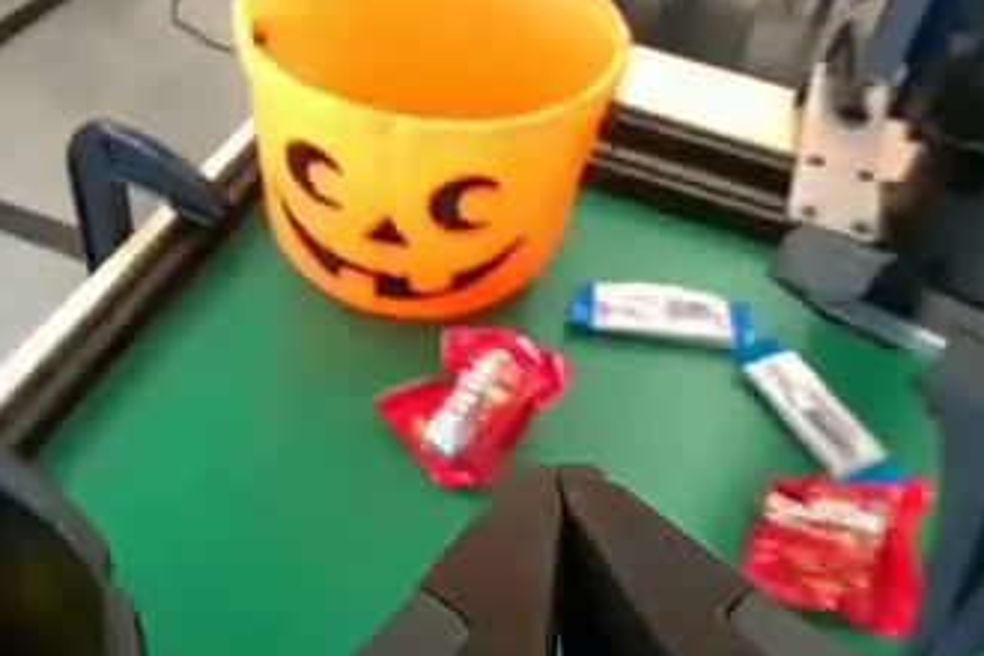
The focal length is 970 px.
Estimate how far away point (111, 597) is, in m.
0.224
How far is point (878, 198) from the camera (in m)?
0.567
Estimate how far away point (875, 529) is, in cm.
41.3
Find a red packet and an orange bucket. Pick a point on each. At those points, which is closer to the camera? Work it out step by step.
Red packet: at (457, 415), depth ≈ 42.1 cm
Orange bucket: at (430, 49), depth ≈ 51.8 cm
Comparison: 42.1 < 51.8
Answer: red packet
